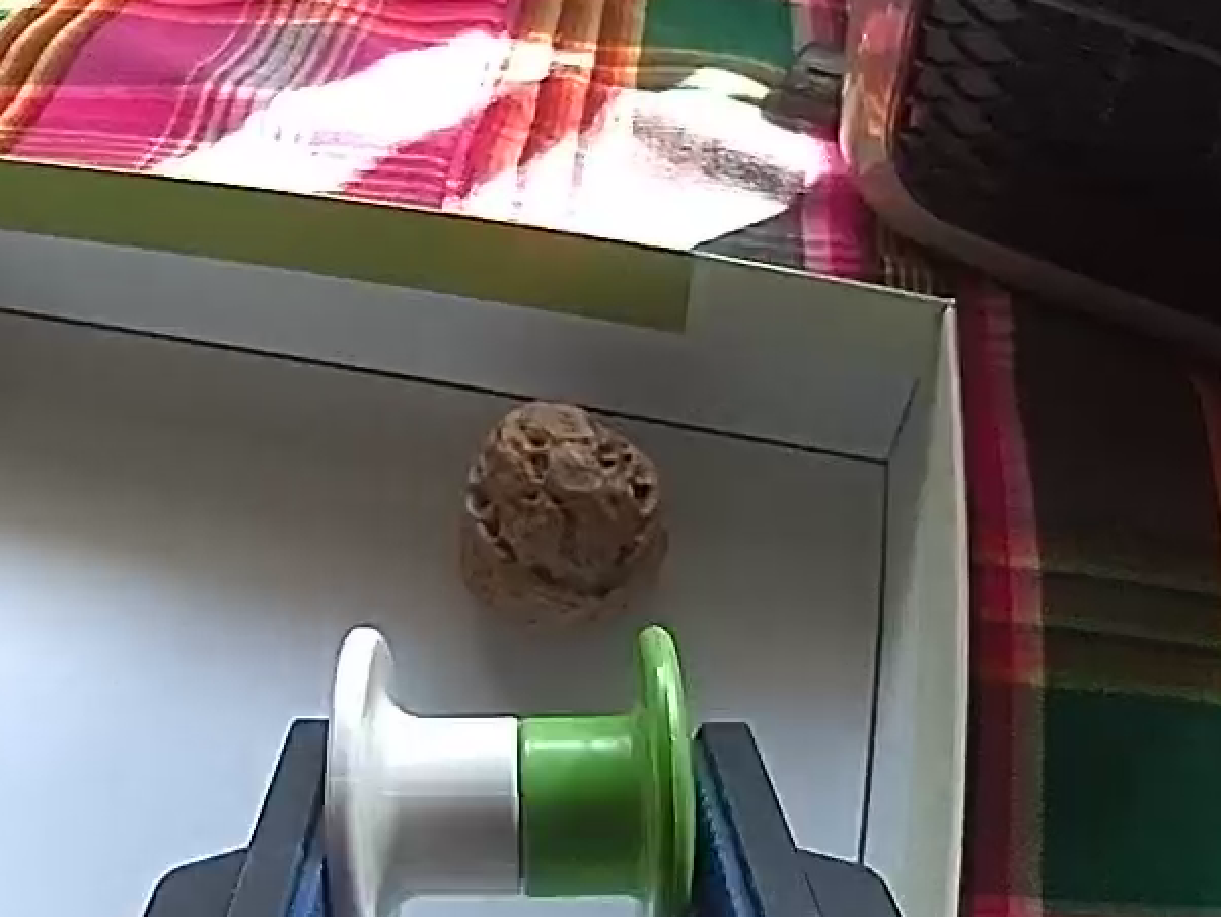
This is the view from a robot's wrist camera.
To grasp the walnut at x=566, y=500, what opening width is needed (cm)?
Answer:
2.5 cm
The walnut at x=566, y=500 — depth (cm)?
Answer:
15.1 cm
